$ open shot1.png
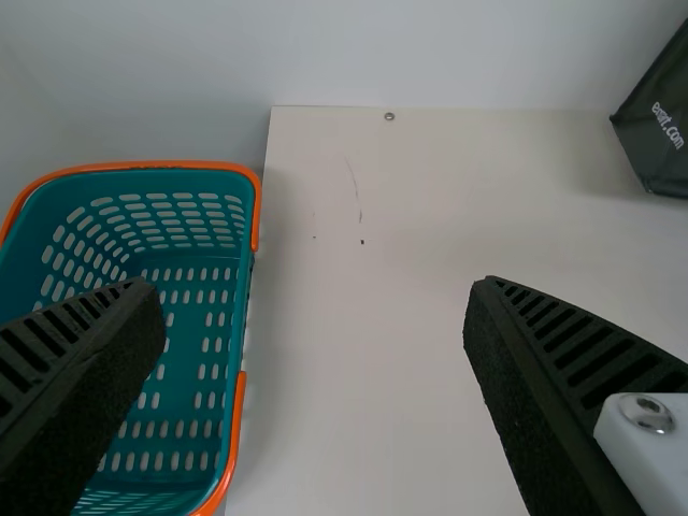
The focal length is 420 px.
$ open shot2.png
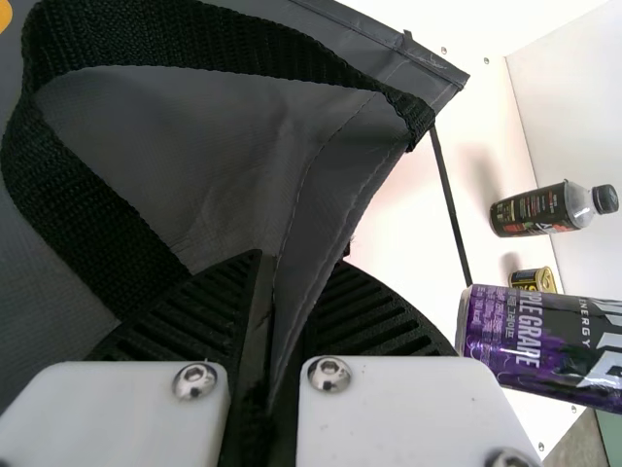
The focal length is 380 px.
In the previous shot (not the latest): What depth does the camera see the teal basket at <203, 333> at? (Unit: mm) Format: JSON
{"value_mm": 576}
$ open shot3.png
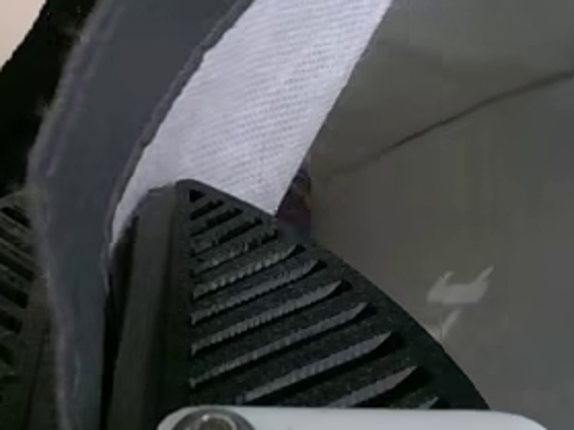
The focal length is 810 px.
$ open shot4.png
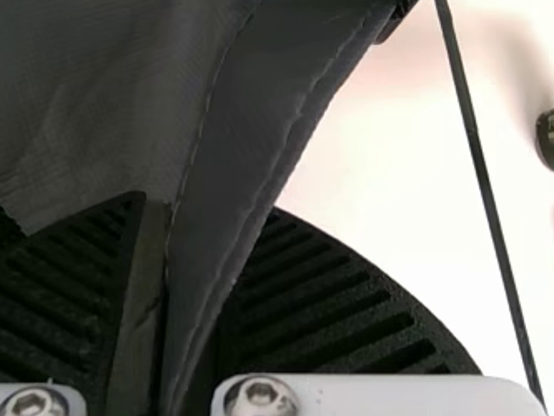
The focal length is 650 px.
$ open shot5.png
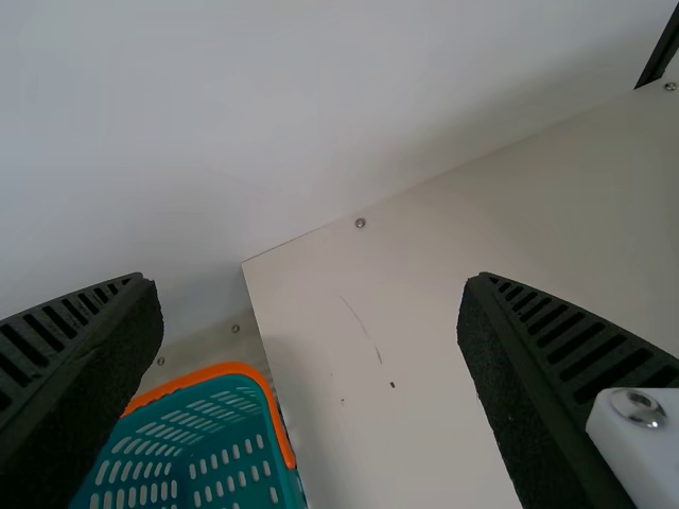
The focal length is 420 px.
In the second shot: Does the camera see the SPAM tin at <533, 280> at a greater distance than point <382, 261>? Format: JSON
{"value": true}
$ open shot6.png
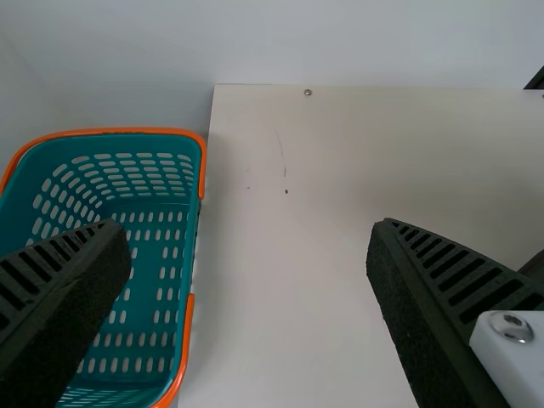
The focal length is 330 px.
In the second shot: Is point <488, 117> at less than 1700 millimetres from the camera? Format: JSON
{"value": true}
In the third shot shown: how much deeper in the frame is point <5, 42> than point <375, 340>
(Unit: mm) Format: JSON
{"value_mm": 438}
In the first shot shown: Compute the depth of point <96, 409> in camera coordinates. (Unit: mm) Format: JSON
{"value_mm": 82}
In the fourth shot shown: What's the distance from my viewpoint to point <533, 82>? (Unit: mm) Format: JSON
{"value_mm": 652}
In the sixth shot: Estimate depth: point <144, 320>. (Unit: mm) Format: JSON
{"value_mm": 509}
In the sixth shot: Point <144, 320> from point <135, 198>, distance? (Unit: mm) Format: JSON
{"value_mm": 228}
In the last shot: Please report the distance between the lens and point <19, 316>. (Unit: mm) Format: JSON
{"value_mm": 70}
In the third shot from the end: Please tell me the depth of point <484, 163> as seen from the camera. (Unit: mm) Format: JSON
{"value_mm": 586}
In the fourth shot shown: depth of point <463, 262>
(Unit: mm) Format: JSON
{"value_mm": 552}
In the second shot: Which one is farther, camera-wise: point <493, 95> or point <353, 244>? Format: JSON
{"value": "point <493, 95>"}
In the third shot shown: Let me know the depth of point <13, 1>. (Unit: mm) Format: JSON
{"value_mm": 549}
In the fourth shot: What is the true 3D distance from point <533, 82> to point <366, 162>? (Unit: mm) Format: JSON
{"value_mm": 262}
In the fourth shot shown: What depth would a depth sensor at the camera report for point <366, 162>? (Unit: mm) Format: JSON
{"value_mm": 492}
